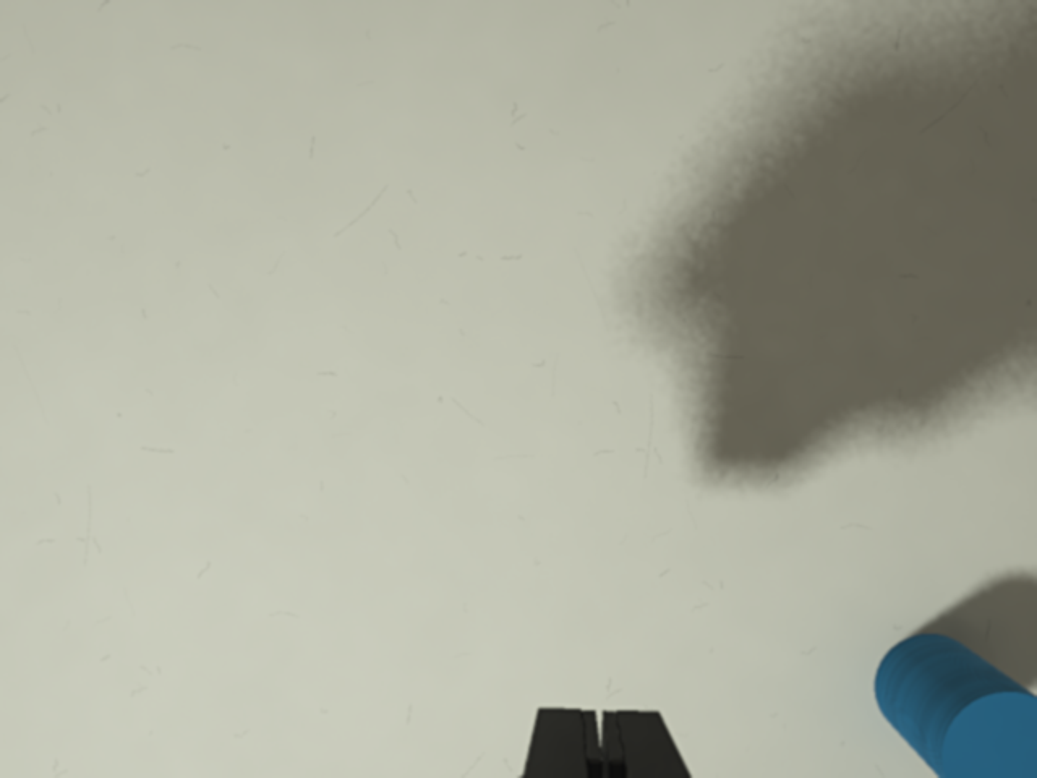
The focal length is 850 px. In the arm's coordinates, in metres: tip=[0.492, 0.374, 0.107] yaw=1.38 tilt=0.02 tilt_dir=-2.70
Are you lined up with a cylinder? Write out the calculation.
Cylinder: at (958, 709)
Where the gripper would land: (582, 598)
Offset right in the picture ≈ 0.087 m
Offset up in the picture ≈ -0.013 m
Picture right, in the arm's axes = (cos(yaw), sin(yaw)) = (cos(1.38), sin(1.38)) = (0.190, 0.982)
Picture up, in the arm's axes = (-sin(yaw), cos(yaw)) = (-0.982, 0.190)
Move = offset right × picture right + offset up × picture up = 0.087 × (0.190, 0.982) + (-0.013) × (-0.982, 0.190) = (0.029, 0.083) m
Goal = tip + move = (0.492, 0.374) + (0.029, 0.083) = (0.521, 0.457) m
Length of the move = √(0.029² + 0.083²) = 0.088 m
Lined up (within 0.02 m)? 0.088 ≥ 0.02, so no
